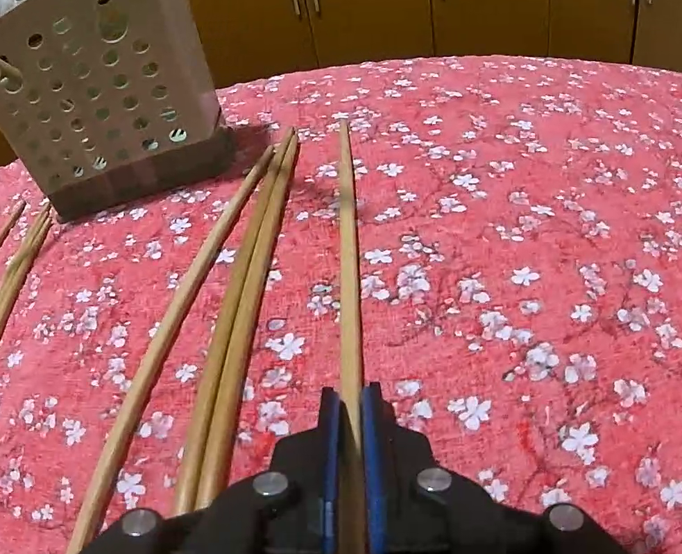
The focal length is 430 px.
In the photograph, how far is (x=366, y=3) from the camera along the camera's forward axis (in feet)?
3.641

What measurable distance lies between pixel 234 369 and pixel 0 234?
27.2 cm

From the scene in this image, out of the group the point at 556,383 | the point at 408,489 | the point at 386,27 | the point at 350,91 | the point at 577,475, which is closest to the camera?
the point at 408,489

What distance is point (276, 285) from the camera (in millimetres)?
172

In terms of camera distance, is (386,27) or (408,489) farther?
(386,27)

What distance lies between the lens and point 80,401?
146 millimetres

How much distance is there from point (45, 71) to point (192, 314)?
6.29 inches

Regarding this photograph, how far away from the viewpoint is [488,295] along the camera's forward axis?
152 mm

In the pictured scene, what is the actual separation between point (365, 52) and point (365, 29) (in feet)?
0.262

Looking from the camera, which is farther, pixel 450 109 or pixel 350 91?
pixel 350 91

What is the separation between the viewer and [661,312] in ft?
0.429

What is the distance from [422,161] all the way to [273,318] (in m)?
0.117

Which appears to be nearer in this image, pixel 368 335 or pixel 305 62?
pixel 368 335

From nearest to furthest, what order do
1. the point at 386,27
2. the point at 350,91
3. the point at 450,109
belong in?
the point at 450,109 < the point at 350,91 < the point at 386,27

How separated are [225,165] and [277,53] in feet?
3.850

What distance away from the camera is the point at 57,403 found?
147 millimetres

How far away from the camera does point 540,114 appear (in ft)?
0.790

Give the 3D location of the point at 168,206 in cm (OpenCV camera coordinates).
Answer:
(-9.8, -4.1, 22.7)

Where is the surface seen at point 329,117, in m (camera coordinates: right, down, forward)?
(-0.008, -0.104, 0.265)

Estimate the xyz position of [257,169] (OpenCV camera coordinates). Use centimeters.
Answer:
(-4.6, -6.0, 22.8)

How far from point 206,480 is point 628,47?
1.803 m

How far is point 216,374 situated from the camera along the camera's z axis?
5.68 inches

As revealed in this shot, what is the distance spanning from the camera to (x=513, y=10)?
111.8 cm
